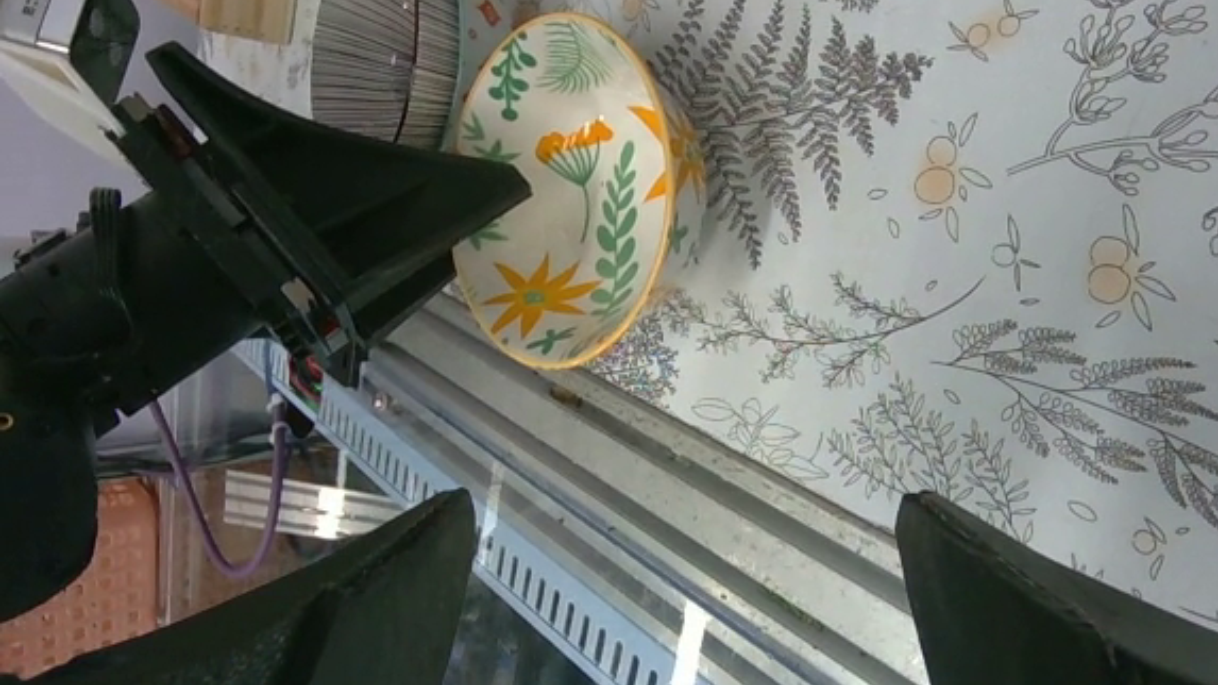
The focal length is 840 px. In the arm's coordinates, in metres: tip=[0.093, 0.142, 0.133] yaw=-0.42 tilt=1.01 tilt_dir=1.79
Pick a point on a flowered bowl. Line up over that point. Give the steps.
Flowered bowl: pixel (564, 105)
Going straight down, the gripper lands at: (992, 373)
Gap right in the picture ≈ -0.165 m
Gap up in the picture ≈ 0.092 m
Picture right, in the arm's axes = (cos(yaw), sin(yaw)) = (cos(-0.42), sin(-0.42)) = (0.913, -0.408)
Picture up, in the arm's axes = (-sin(yaw), cos(yaw)) = (0.408, 0.913)
Move = gap right × picture right + gap up × picture up = -0.165 × (0.913, -0.408) + 0.092 × (0.408, 0.913) = (-0.113, 0.151) m
Goal = tip + move = (0.093, 0.142) + (-0.113, 0.151) = (-0.020, 0.293) m
Length of the move = √((-0.113)² + 0.151²) = 0.189 m
Lined up already (within 0.02 m)? 0.189 ≥ 0.02, so no
